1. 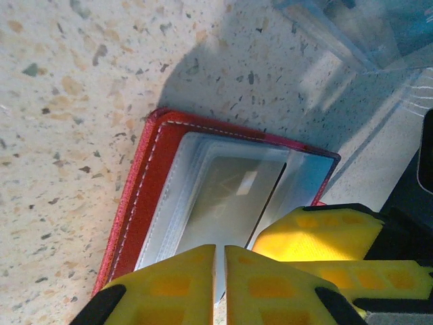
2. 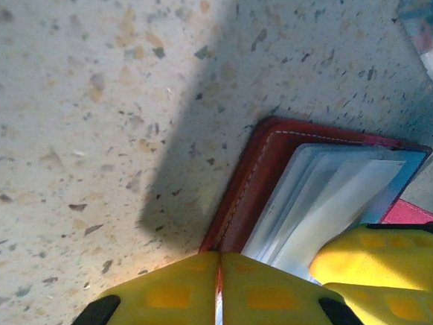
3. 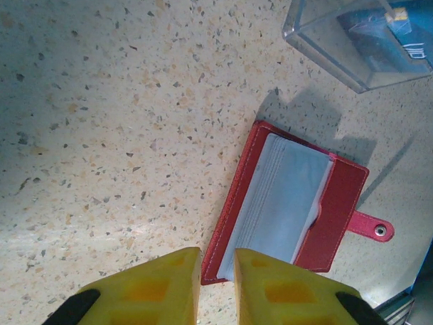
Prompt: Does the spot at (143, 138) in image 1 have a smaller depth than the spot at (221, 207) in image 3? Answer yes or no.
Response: yes

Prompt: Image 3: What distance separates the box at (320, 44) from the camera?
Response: 176 millimeters

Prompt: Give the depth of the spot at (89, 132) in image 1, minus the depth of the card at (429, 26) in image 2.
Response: -34 millimeters

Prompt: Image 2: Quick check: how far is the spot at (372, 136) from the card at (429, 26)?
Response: 42 millimeters

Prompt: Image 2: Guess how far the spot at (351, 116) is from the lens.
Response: 103 millimeters

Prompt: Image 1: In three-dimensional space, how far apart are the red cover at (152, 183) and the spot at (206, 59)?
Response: 40 millimeters

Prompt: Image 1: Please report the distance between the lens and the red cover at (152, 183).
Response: 78 millimeters

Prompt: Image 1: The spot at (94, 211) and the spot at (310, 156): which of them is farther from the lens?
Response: the spot at (310, 156)

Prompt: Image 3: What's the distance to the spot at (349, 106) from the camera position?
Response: 218 millimeters

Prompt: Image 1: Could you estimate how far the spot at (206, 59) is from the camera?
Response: 79 millimeters

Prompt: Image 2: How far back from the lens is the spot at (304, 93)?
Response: 78 millimeters

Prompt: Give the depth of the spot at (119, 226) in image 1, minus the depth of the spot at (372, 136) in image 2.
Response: -39 millimeters

